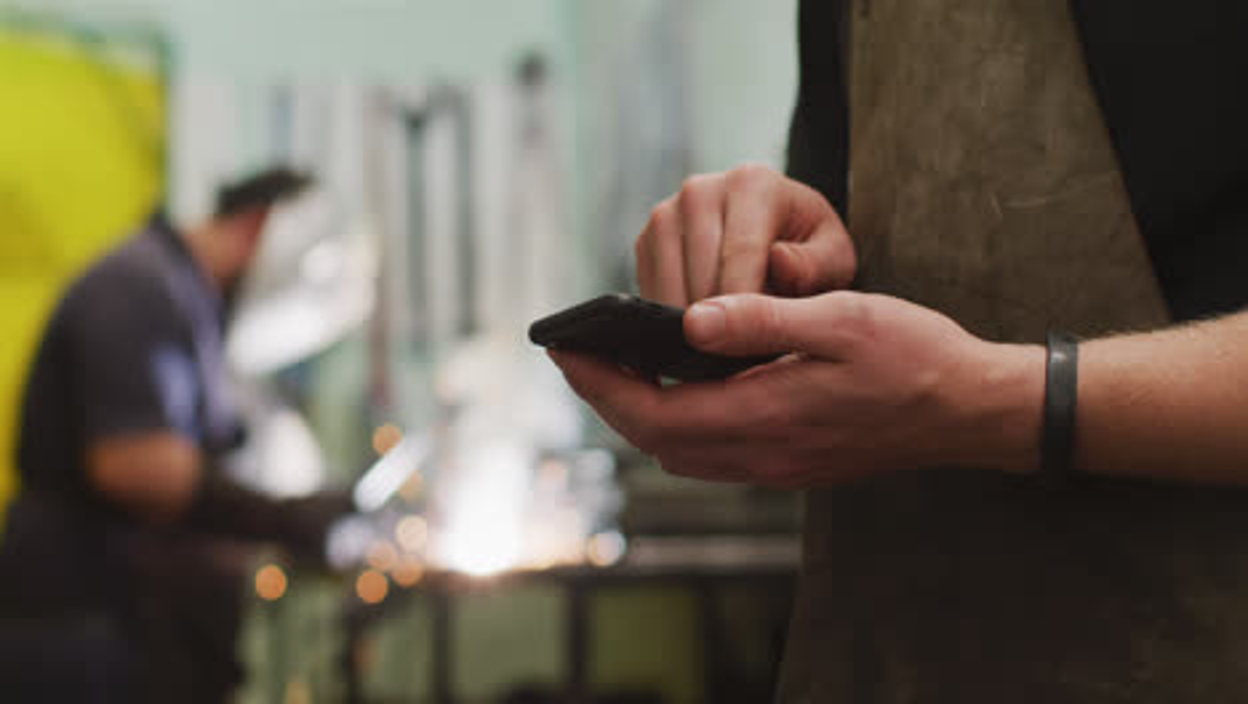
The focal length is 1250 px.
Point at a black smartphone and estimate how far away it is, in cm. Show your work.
Location: (636, 340)
Opposite edges: (537, 321), (774, 358)
Size in pixels = √((774 - 537)² + (358 - 321)²) = 240 px
Physical size ≈ 10.5 cm
Distance from the camera = focal length × physical size / size in pixels = 1250 × 10.5 / 240 = 54.7 cm
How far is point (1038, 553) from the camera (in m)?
0.576
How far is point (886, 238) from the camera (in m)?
0.649
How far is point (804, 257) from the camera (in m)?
0.637
